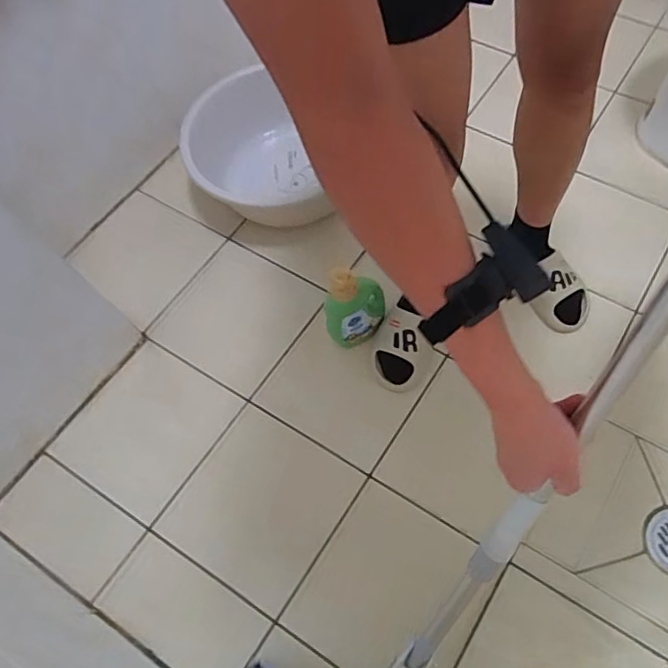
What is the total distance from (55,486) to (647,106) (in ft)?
5.43

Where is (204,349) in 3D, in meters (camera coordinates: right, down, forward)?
(-0.272, 0.039, 1.229)

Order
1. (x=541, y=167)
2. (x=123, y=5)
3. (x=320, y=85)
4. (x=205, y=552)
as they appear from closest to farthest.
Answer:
(x=320, y=85) < (x=541, y=167) < (x=205, y=552) < (x=123, y=5)

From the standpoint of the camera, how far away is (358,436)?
1238 millimetres

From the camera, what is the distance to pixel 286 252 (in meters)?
1.30

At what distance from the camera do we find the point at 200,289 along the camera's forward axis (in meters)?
1.30

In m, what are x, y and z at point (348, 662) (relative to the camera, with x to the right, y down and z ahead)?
(0.029, 0.535, 0.831)

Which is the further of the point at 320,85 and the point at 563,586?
the point at 563,586

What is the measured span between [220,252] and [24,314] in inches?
16.57

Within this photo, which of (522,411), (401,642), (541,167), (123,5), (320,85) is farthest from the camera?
(123,5)

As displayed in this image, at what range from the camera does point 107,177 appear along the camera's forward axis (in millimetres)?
1336

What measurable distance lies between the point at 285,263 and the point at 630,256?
831mm

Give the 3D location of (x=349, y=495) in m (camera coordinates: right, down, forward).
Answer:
(0.038, 0.314, 1.007)

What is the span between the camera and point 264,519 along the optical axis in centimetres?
102.9

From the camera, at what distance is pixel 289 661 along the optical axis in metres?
0.87

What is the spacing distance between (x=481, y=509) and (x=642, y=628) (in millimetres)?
337

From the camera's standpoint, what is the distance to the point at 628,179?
1.29m

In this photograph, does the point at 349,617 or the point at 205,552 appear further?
the point at 205,552

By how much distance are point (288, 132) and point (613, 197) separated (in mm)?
848

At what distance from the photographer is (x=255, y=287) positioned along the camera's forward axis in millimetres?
1281

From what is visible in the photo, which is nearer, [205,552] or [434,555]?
[434,555]

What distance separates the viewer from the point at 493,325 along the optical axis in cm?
41.0

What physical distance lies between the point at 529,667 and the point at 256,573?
1.657 feet
